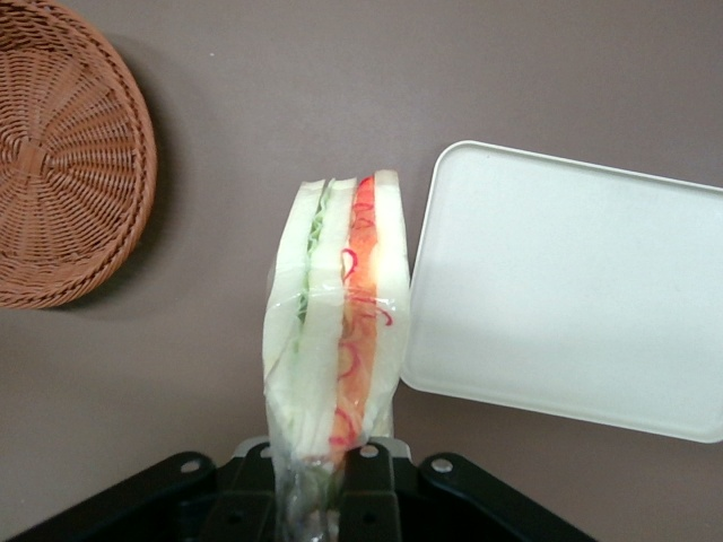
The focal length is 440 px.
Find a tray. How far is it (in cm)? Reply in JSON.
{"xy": [568, 293], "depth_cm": 46.0}
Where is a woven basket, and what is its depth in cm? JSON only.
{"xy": [76, 130], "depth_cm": 43.8}
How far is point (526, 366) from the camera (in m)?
0.47
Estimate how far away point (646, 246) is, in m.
0.45
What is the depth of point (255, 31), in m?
0.43
